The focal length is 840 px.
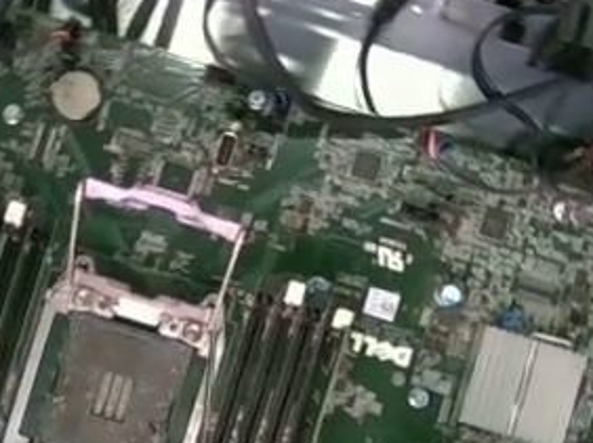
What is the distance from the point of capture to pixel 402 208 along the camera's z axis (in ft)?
1.17

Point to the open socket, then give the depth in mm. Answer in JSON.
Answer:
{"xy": [116, 391], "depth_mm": 332}

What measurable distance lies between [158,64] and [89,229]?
0.248ft

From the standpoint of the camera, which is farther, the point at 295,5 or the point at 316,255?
the point at 295,5

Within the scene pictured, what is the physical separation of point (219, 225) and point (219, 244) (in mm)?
56

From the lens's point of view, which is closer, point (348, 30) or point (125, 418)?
point (125, 418)

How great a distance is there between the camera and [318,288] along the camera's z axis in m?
0.33

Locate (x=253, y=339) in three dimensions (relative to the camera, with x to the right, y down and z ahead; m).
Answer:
(-0.018, 0.048, 0.340)

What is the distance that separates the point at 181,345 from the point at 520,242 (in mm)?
149

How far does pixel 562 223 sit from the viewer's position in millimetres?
368

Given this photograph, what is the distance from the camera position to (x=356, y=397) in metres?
0.35

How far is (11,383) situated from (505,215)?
0.715 ft

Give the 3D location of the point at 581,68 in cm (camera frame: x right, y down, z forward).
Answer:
(10.0, -5.3, 31.3)

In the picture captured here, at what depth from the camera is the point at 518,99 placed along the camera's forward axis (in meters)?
0.35

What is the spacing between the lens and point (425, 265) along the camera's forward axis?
1.174 ft

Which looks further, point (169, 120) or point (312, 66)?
point (312, 66)

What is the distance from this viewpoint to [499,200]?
1.197 feet

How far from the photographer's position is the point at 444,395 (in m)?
0.35
